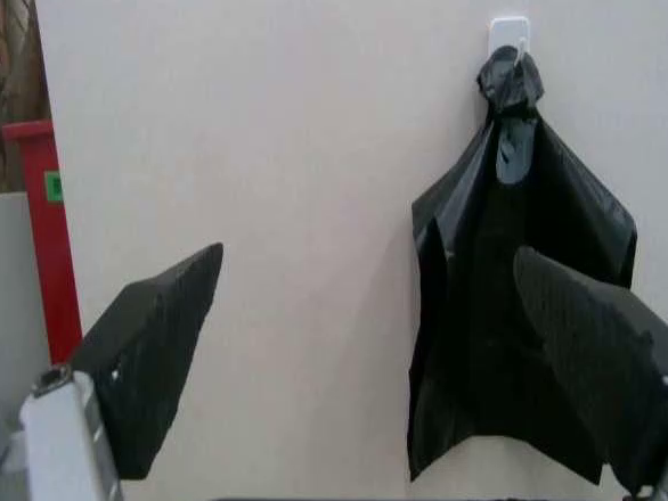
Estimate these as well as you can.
Q: The point at [266, 6] closer than 20cm to the lens? Answer yes or no.
A: no
Q: Based on this photo, what's the distance between the point at [131, 200] and the point at [464, 245]? Round it.
A: 43cm
Q: Let me know the depth of the point at [667, 65]. Round it.
A: 46cm
Q: What depth does the camera see the point at [577, 136] at? Round it.
A: 48cm
Q: What's the distance from my viewpoint to the point at [212, 385]? Round it.
A: 54cm
Q: Please compare the point at [231, 229] and the point at [464, 245] and say which is nearer to the camera.
A: the point at [464, 245]
